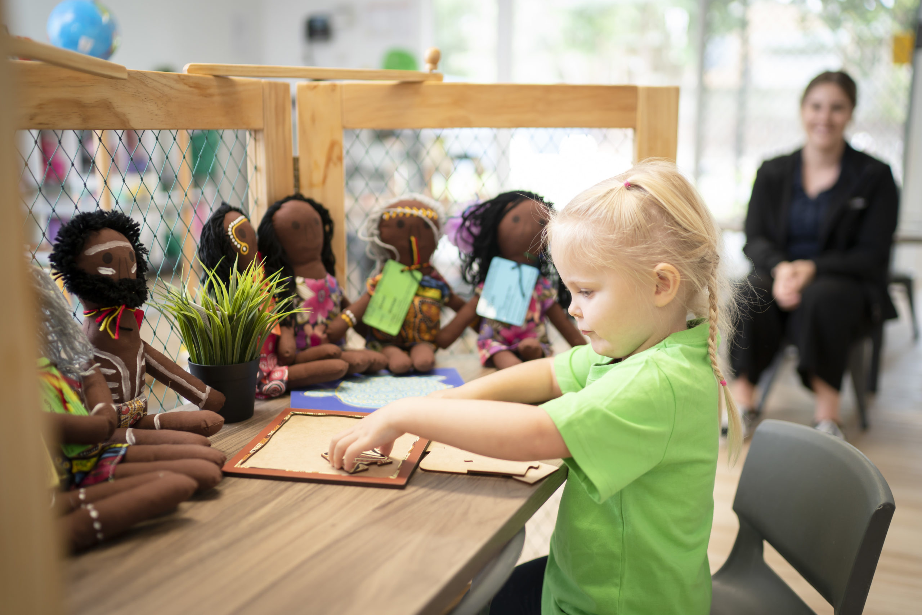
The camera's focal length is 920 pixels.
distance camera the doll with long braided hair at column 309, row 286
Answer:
1336 millimetres
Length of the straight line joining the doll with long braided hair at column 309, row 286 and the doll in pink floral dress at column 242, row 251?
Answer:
135 millimetres
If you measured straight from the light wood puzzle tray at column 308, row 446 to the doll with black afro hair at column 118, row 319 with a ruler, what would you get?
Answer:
259 millimetres
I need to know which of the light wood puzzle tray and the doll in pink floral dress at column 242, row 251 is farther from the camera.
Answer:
the doll in pink floral dress
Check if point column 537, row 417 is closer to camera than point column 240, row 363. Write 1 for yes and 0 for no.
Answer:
1
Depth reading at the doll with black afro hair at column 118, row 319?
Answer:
1039 millimetres
